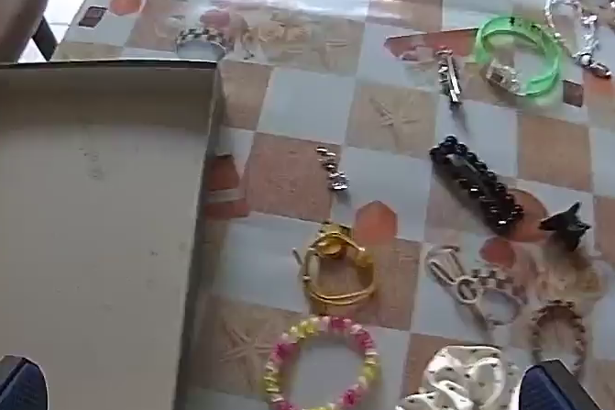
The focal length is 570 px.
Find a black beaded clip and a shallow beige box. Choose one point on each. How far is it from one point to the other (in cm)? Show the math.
Black beaded clip: pixel (464, 171), depth: about 39.4 cm
Shallow beige box: pixel (56, 237), depth: about 38.4 cm
Difference across the image: about 29.7 cm
Depth difference = 39.4 - 38.4 = 1.0 cm
Distance = sqrt(difference across the image^2 + depth difference^2) = sqrt(29.7^2 + 1.0^2) = 29.7 cm
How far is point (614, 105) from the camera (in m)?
0.43
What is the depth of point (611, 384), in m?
0.33
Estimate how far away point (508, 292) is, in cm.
36.2
